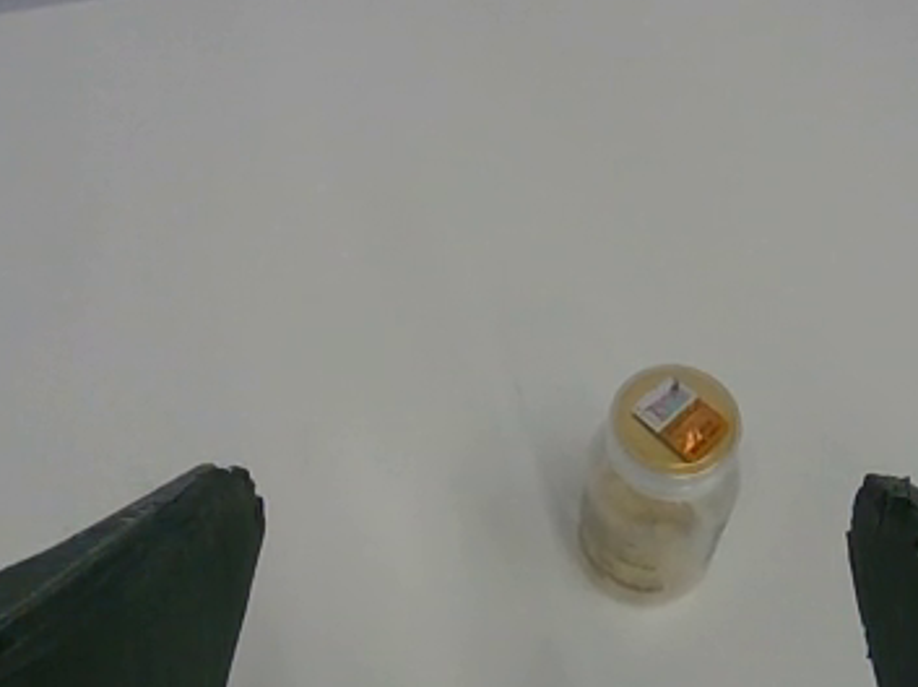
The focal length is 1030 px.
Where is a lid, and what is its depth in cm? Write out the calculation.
Pixel: (672, 420)
Endpoints: (609, 420), (739, 420)
Span in pixels = 739 − 609 = 130 px
Real span ≈ 3.9 cm
Depth = focal length × real span / span in pixels = 1030 × 3.9 / 130 = 30.9 cm
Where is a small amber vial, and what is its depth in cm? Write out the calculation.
Pixel: (661, 485)
Endpoints: (591, 468), (733, 501)
Span in pixels = √((733 − 591)² + (501 − 468)²) = 146 px
Real span ≈ 4.5 cm
Depth = focal length × real span / span in pixels = 1030 × 4.5 / 146 = 31.7 cm
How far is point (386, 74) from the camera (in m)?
0.514
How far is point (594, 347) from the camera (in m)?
0.429
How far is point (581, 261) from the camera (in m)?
0.453
